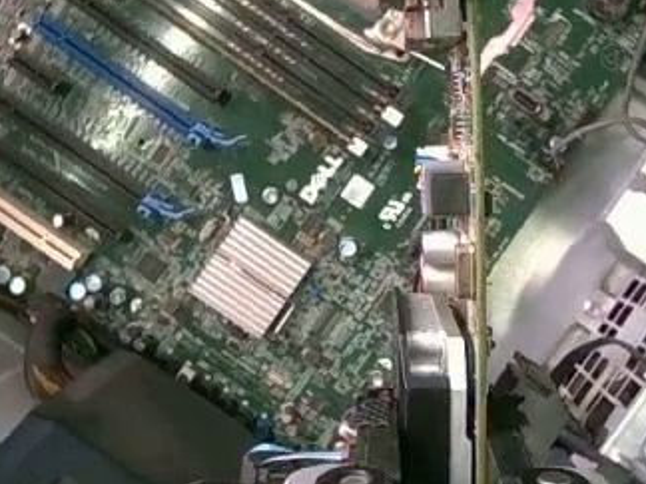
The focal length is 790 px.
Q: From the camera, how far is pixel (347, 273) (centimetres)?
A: 38.4 cm
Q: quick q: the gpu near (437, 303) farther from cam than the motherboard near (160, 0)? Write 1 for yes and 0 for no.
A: 0
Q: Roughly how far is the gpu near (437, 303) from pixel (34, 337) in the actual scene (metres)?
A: 0.224 m
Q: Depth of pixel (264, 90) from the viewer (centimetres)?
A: 37.7 cm
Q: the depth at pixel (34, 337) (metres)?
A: 0.329 m
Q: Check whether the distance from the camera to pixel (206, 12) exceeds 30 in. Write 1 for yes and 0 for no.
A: 0
